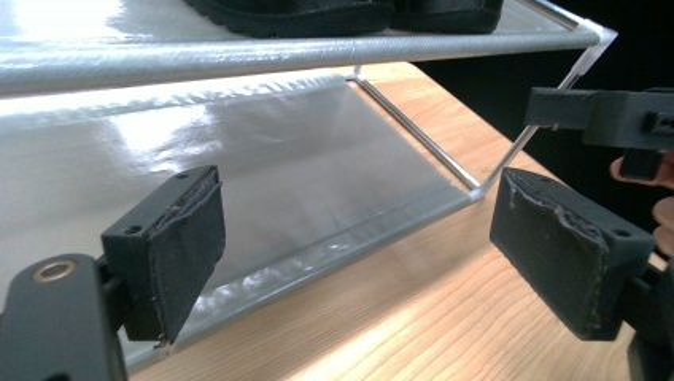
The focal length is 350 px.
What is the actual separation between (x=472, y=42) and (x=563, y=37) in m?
0.103

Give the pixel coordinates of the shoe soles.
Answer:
(318, 15)

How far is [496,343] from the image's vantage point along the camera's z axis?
28.2 centimetres

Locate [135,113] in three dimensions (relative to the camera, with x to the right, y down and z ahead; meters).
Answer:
(-0.206, -0.079, 0.354)

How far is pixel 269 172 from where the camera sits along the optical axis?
34.7cm

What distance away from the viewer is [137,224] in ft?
0.226

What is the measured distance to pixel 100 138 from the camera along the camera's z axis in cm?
31.9

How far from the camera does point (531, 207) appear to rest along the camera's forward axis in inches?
3.37

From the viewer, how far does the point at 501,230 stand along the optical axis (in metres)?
0.099

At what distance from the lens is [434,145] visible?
44.7cm

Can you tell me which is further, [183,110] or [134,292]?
[183,110]

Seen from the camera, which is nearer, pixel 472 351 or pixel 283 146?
pixel 472 351

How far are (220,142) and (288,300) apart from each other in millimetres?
185

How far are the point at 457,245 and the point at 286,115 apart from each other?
245 mm

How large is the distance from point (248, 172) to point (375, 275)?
0.157 meters

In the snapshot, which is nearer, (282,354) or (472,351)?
(282,354)

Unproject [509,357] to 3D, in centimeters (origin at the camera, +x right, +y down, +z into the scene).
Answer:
(14.1, 13.7, 27.7)

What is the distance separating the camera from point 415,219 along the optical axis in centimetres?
35.0
